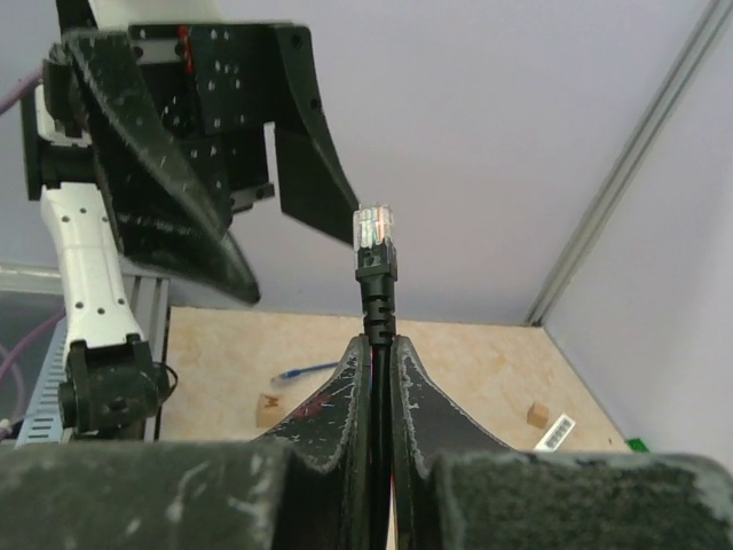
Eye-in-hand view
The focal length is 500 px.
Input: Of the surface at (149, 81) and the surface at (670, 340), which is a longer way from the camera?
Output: surface at (670, 340)
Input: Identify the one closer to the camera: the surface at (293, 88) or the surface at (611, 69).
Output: surface at (293, 88)
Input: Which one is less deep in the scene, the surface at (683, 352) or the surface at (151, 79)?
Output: surface at (151, 79)
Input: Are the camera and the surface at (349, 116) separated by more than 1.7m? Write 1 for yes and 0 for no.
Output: 0
